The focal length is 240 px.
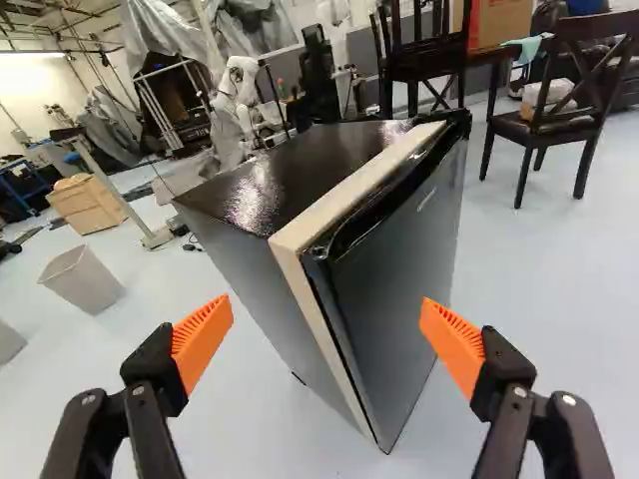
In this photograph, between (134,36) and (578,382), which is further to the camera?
(134,36)

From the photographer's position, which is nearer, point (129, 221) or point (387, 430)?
point (387, 430)

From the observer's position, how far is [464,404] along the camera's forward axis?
734 mm

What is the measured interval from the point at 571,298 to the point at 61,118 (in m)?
8.92

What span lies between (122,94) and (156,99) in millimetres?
2936

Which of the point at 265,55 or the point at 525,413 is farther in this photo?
the point at 265,55

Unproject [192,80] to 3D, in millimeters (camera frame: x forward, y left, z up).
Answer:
(3904, 2270, 2791)

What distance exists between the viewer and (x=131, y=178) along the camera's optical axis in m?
4.84

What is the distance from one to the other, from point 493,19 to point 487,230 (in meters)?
1.86

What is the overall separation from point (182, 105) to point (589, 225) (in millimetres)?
5753

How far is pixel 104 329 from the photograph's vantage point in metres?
1.39

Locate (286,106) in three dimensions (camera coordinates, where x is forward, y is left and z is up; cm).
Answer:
(228.1, 41.4, 136.6)

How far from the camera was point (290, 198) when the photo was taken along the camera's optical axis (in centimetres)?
35.2

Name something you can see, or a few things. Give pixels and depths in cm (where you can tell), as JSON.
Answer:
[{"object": "fridge", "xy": [343, 240], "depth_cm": 25.9}, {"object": "lamp", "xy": [22, 53]}]

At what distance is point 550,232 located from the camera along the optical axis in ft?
4.01

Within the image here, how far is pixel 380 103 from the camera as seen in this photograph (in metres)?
2.45

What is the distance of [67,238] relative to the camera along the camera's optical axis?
289.6 centimetres

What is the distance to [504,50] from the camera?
1720 millimetres
